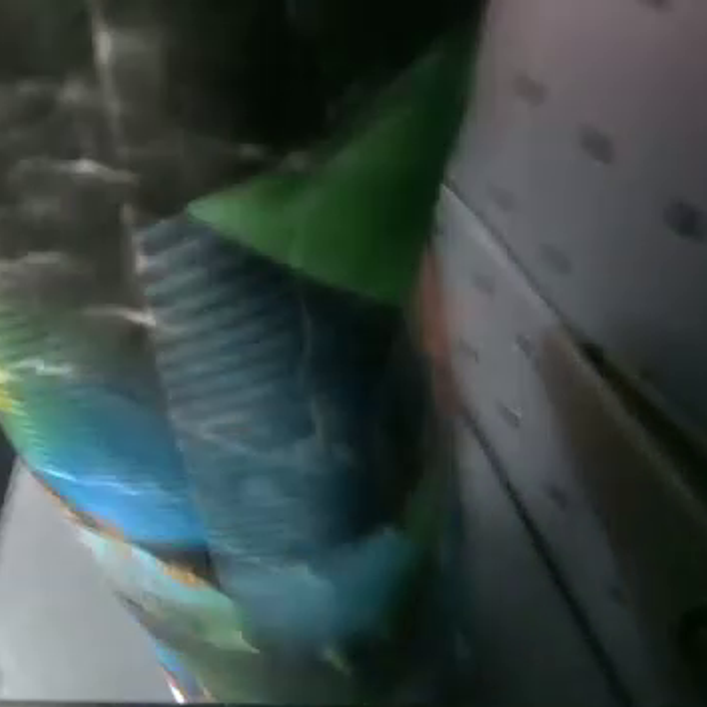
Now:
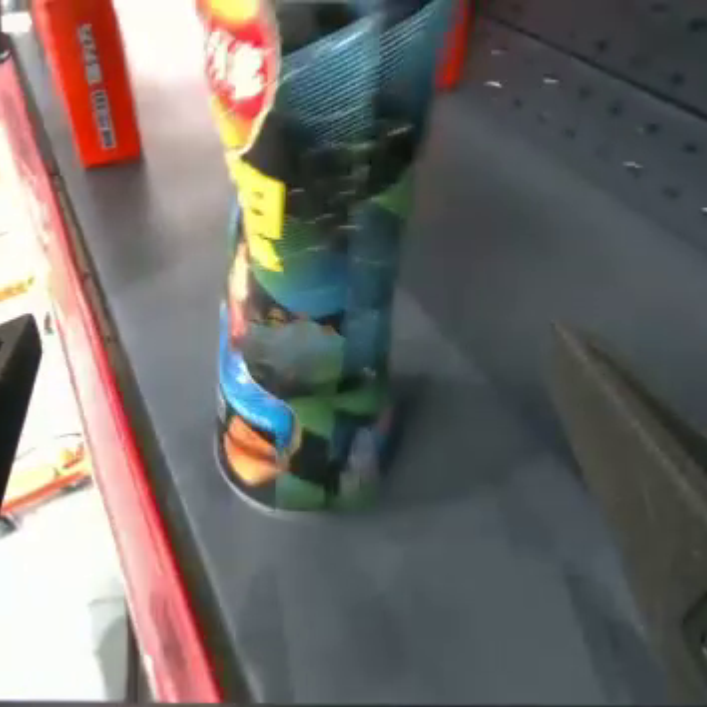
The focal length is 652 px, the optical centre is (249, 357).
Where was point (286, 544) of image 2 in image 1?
out of view
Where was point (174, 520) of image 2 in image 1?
out of view
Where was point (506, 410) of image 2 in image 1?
out of view
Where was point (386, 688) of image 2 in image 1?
out of view
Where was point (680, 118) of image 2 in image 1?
[518, 292]
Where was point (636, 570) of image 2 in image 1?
on the gripper
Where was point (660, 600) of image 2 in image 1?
on the gripper
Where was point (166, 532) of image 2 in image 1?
out of view
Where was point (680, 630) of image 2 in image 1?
on the gripper
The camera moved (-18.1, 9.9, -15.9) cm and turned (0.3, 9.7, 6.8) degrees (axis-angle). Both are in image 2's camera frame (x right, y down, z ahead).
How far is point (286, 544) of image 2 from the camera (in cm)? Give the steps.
Match in image 1: out of view, so can't triangulate
Depth ≈ 23.0 cm
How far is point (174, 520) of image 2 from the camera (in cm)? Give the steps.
Match in image 1: out of view, so can't triangulate
Depth ≈ 23.9 cm
